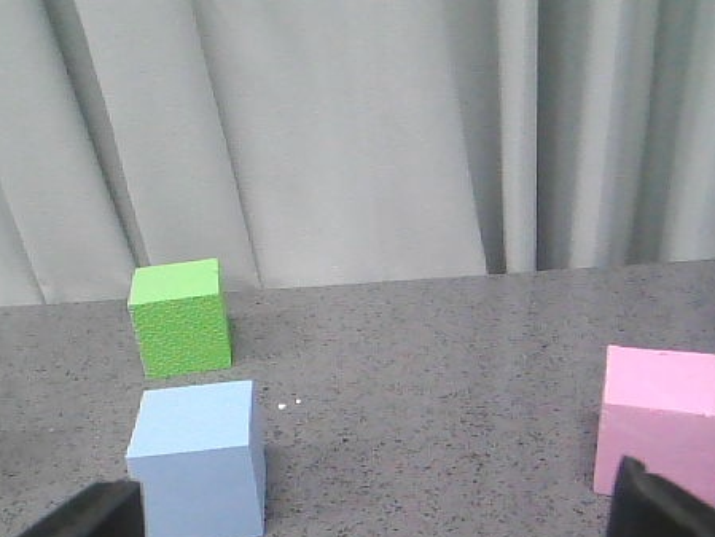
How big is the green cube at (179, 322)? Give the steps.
True size ≈ 7.9 cm
Edge pixels: (170, 264), (187, 372)
Size in pixels = √((187 − 170)² + (372 − 264)²) = 109 px
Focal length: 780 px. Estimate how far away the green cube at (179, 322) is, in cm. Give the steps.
Depth = focal length × true size / size in pixels = 780 × 7.9 / 109 = 56.5 cm
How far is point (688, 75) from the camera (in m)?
0.63
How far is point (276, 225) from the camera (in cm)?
66.2
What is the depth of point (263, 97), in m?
0.62
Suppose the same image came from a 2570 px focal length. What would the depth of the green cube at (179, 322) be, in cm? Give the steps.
Depth = focal length × true size / size in pixels = 2570 × 7.9 / 109 = 186.3 cm
